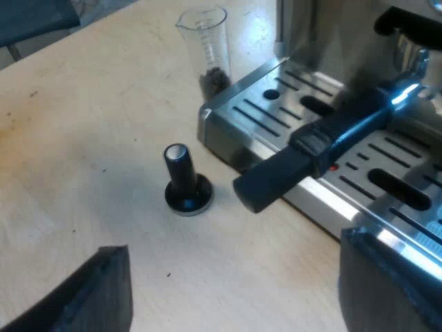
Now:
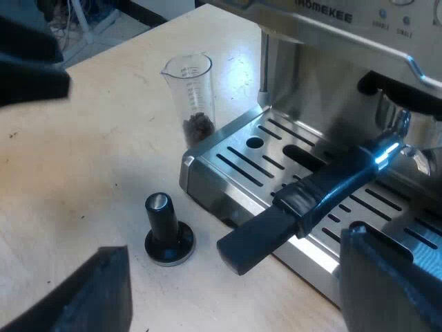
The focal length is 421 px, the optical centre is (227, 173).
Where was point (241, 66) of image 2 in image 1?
[257, 21]
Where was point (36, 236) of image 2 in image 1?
[60, 189]
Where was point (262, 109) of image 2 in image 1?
[279, 61]
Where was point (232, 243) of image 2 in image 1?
[248, 180]
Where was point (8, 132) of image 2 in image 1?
[29, 91]
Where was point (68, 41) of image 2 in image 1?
[85, 6]
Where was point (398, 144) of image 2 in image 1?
[416, 85]
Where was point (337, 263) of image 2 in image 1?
[355, 211]
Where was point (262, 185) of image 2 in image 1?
[279, 135]
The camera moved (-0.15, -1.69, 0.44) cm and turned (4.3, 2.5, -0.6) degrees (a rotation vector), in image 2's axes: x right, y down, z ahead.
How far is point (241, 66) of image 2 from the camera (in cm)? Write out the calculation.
Match in image 1: (257, 21)
Lens distortion: small
With the camera's turn undone = (257, 21) rotated by (-4.3, -2.5, 0.6) degrees = (239, 56)
Shift in y = 56 − 66 = -10 px
Pixels from centre = 56 − 173 = -117 px
Depth = (focal length × move down − pixels from centre × move ahead) ÷ shift = (421 × (-1.69) − (-117) × 0.44) ÷ (-10) = (-711.49 − (-51.48)) ÷ (-10) = -660.01 ÷ (-10) = 66.0 cm
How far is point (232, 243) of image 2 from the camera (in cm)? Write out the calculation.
Match in image 1: (248, 180)
Lens distortion: small
With the camera's turn undone = (248, 180) rotated by (-4.3, -2.5, 0.6) degrees = (229, 212)
Shift in y = 212 − 243 = -31 px
Pixels from centre = 212 − 173 = 39 px
Depth = (focal length × move down − pixels from centre × move ahead) ÷ shift = (421 × (-1.69) − 39 × 0.44) ÷ (-31) = (-711.49 − 17.16) ÷ (-31) = -728.65 ÷ (-31) = 23.5 cm
